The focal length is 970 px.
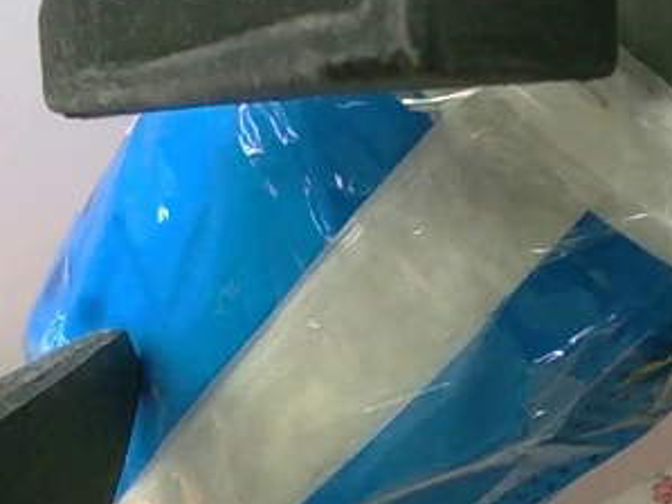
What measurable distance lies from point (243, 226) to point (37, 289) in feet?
0.965

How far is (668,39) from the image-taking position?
13.9cm

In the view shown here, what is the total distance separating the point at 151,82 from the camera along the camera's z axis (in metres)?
0.093

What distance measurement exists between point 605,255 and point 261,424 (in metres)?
0.053

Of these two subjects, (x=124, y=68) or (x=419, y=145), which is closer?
(x=124, y=68)

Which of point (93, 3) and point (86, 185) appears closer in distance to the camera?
point (93, 3)

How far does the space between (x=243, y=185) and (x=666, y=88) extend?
6.2 cm

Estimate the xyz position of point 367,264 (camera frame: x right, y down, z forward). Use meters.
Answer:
(0.005, 0.002, 0.127)

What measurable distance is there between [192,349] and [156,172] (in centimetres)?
2.7

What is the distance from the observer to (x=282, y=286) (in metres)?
0.133

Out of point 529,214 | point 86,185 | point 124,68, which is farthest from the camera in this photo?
point 86,185

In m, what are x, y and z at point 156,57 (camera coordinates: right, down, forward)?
(-0.017, -0.018, 0.094)

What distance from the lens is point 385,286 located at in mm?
126

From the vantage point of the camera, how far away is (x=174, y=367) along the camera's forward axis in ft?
0.480

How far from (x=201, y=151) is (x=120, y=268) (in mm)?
27

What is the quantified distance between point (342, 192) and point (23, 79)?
0.306 meters

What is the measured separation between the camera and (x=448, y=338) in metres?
0.124

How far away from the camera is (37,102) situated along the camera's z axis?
1.323ft

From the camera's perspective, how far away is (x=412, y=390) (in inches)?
5.00

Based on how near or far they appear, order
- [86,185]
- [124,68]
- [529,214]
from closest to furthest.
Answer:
[124,68]
[529,214]
[86,185]

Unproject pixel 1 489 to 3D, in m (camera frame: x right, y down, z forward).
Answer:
(-0.036, 0.026, 0.109)

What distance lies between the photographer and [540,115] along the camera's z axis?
116 millimetres

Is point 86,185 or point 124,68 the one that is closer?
point 124,68
